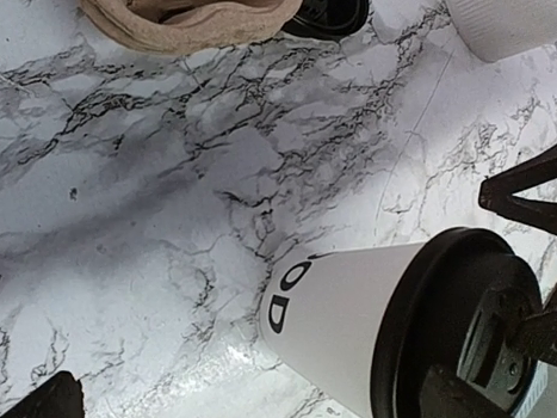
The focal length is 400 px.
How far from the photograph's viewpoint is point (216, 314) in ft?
0.65

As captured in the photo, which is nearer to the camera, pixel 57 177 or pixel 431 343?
pixel 431 343

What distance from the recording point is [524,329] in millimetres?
117

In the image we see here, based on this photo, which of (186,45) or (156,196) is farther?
(156,196)

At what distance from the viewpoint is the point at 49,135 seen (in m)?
0.16

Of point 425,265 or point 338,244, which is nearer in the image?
point 425,265

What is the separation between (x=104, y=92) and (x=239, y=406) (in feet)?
0.58

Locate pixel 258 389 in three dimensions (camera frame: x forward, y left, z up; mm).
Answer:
(207, 10, -100)

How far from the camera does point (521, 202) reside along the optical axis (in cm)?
18.1

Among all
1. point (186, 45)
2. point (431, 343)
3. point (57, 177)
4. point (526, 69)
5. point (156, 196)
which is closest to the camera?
point (431, 343)

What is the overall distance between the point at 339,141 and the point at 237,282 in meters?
0.10

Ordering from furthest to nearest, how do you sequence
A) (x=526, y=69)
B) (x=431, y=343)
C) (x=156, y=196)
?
(x=526, y=69) → (x=156, y=196) → (x=431, y=343)

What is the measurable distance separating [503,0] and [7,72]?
1.192ft

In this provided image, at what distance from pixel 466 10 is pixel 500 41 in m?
0.04

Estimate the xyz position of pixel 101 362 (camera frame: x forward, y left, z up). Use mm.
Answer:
(167, 81, -73)

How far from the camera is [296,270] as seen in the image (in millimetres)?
194

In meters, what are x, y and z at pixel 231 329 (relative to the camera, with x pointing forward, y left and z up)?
(0.201, 0.023, -0.062)

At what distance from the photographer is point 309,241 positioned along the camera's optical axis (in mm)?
227

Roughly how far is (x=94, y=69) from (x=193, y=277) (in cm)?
11.2

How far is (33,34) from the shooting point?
15.5 centimetres

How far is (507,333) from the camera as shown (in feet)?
0.40

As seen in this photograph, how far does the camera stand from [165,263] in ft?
0.61

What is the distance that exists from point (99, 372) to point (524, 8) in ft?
1.29
